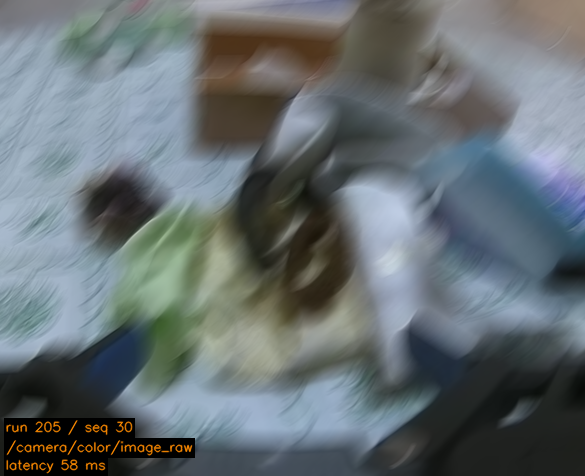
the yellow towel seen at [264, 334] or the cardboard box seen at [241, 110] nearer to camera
yellow towel
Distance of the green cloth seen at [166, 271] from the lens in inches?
7.3
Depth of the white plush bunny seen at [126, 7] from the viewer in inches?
18.2
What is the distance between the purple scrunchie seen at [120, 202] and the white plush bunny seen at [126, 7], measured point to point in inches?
13.6
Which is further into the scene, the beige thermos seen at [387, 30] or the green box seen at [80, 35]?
green box
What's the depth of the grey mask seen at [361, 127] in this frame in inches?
9.8
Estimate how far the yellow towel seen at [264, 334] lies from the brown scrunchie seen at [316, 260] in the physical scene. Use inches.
2.0
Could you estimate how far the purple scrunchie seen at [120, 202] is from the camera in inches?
10.7
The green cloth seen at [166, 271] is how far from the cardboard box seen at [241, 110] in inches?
8.5
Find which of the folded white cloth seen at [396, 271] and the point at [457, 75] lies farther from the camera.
point at [457, 75]
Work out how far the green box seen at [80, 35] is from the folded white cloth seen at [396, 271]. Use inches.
22.1
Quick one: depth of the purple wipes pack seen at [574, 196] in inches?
10.6
